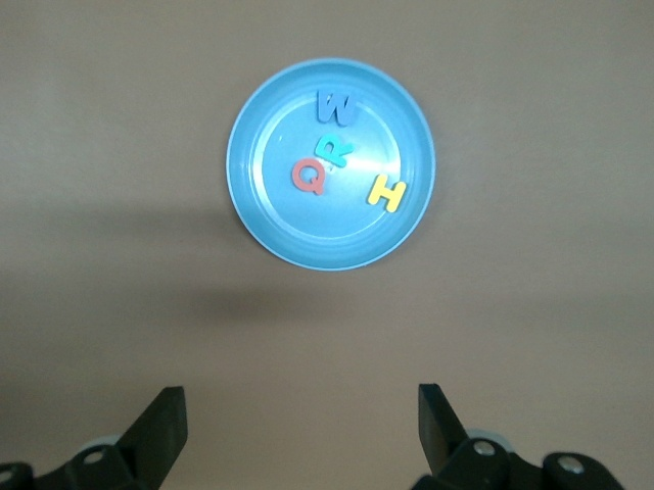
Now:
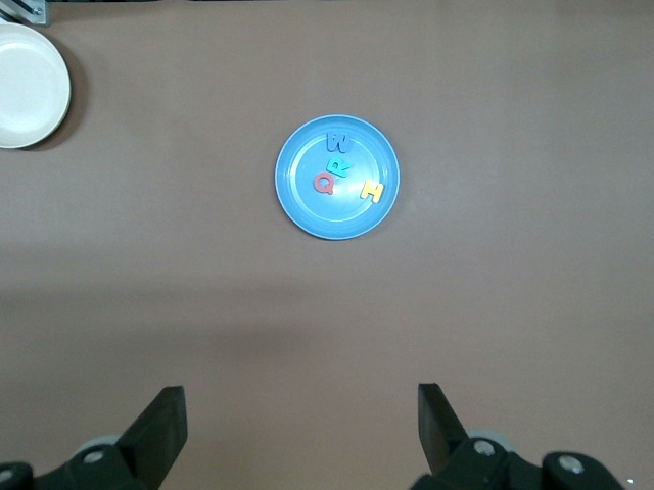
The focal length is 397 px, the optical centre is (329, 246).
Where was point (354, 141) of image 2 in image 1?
[361, 107]
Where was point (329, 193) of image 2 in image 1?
[317, 193]
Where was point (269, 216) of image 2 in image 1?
[216, 226]
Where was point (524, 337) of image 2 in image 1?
[597, 421]
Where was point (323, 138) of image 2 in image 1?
[311, 99]
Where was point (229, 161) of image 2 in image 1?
[150, 130]
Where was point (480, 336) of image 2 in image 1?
[533, 418]
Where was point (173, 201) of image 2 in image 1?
[55, 193]
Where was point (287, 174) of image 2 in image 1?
[248, 158]
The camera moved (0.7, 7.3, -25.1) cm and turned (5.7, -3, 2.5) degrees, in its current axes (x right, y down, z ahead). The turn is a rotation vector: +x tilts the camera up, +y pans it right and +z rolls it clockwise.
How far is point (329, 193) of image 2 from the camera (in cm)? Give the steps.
In image 1: (317, 193)
Lens distortion: small
With the camera's turn undone = (317, 193) rotated by (-5.7, 3, -2.5) degrees = (336, 233)
Parallax in y = 233 - 193 = 40 px
Pixels from centre = 233 - 246 = -13 px
Depth = (focal length · move down - pixels from centre · move ahead) / parallax = (397 · 7.3 - (-13) · (-25.1)) / 40 = (2898.1 - 326.3) / 40 = 2571.8 / 40 = 64.3 cm
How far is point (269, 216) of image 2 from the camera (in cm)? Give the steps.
In image 1: (216, 226)
Lens distortion: small
With the camera's turn undone = (216, 226) rotated by (-5.7, 3, -2.5) degrees = (238, 270)
Parallax in y = 270 - 216 = 54 px
Pixels from centre = 270 - 246 = 24 px
Depth = (focal length · move down - pixels from centre · move ahead) / parallax = (397 · 7.3 - 24 · (-25.1)) / 54 = (2898.1 - (-602.4)) / 54 = 3500.5 / 54 = 64.8 cm
